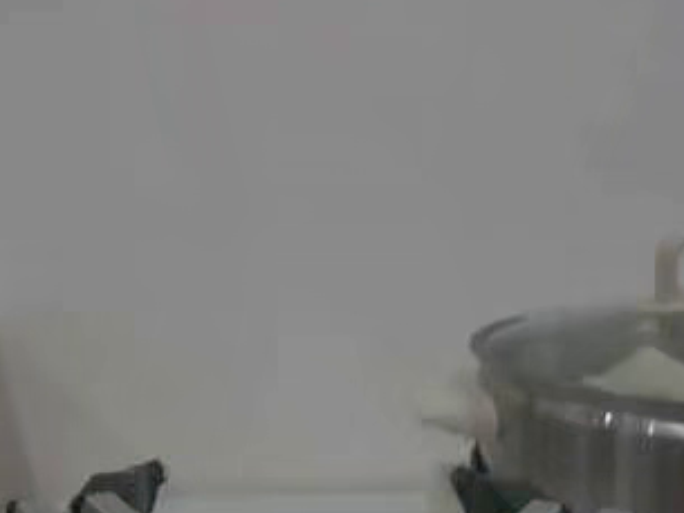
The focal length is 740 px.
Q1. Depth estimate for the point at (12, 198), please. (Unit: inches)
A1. 30.8

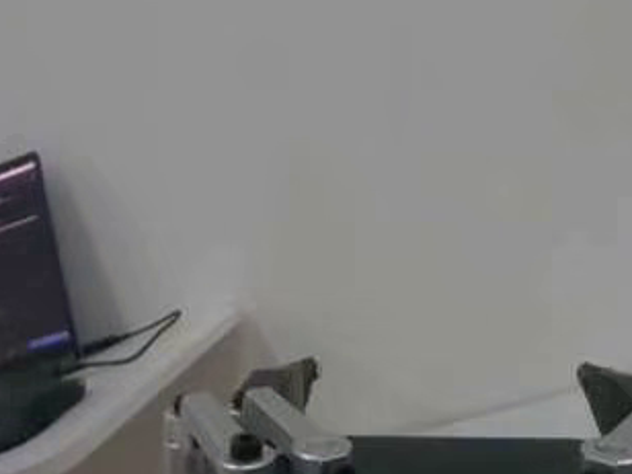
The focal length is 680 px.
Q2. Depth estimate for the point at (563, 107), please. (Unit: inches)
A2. 27.3

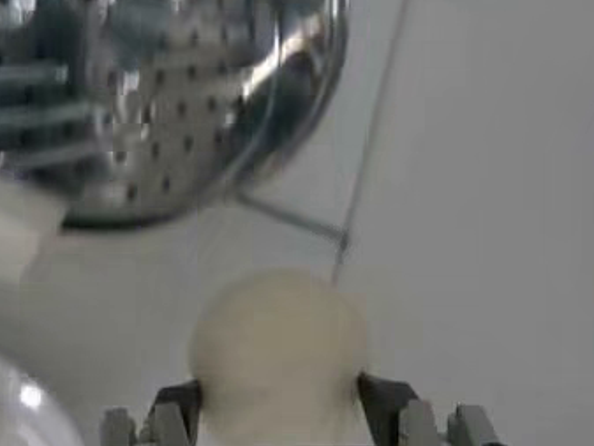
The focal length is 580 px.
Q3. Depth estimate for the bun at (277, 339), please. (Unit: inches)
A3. 9.1

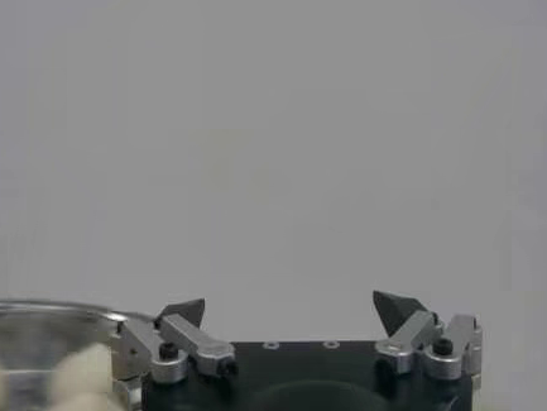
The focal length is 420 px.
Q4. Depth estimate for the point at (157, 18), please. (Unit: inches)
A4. 32.1

